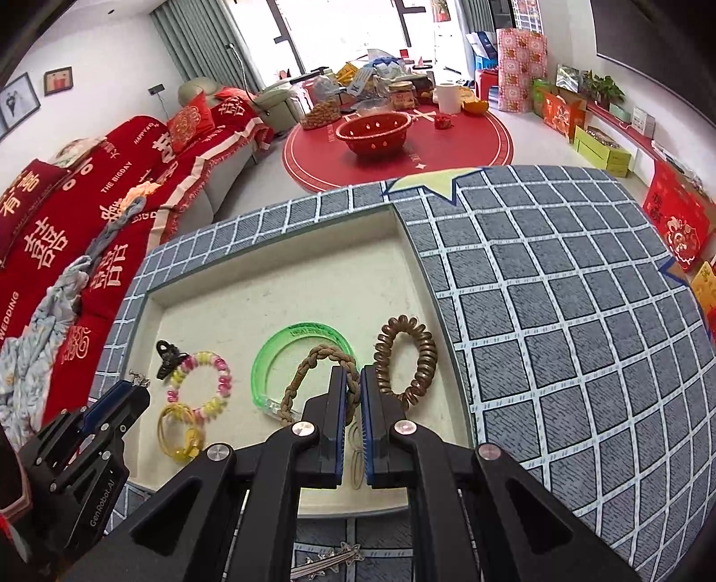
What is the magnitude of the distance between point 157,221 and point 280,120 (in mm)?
1561

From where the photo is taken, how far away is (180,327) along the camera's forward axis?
25.1 centimetres

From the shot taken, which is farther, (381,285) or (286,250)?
(286,250)

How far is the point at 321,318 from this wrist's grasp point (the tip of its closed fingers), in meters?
0.088

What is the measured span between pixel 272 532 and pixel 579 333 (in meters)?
0.209

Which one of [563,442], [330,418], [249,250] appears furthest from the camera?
[249,250]

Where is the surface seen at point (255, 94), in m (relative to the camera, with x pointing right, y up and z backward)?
(-1.036, 2.312, -2.213)

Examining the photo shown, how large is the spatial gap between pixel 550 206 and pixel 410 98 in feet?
2.526

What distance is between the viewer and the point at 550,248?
18.9cm

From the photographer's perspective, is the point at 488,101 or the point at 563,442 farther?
the point at 488,101

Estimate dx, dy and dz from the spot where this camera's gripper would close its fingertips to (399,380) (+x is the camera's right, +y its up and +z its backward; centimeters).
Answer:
(3.0, -1.0, -3.8)

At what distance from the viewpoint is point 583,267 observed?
169 mm

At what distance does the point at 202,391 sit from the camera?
0.652 ft

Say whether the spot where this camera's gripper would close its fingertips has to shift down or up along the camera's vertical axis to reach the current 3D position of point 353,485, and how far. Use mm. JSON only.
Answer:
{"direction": "down", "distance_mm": 69}

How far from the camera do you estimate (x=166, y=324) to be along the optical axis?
26.3 cm

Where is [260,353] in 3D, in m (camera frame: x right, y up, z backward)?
(-0.064, -0.033, -0.186)

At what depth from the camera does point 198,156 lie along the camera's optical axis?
44.62 inches

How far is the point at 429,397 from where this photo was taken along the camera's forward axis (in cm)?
15.6

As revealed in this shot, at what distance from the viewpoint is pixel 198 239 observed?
0.349 meters

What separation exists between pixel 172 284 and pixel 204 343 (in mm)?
87

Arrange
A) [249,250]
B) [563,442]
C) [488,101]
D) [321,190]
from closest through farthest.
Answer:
[563,442]
[249,250]
[321,190]
[488,101]

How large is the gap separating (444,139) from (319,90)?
694 millimetres

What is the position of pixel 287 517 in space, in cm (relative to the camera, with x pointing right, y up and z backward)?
(-1.3, -4.5, -4.5)

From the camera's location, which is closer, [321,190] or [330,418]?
[330,418]

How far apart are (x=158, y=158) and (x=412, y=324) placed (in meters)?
2.056

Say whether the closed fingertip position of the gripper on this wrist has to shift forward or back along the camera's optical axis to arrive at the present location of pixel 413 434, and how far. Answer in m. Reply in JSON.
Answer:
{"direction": "back", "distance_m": 0.056}

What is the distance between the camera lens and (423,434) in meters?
0.073
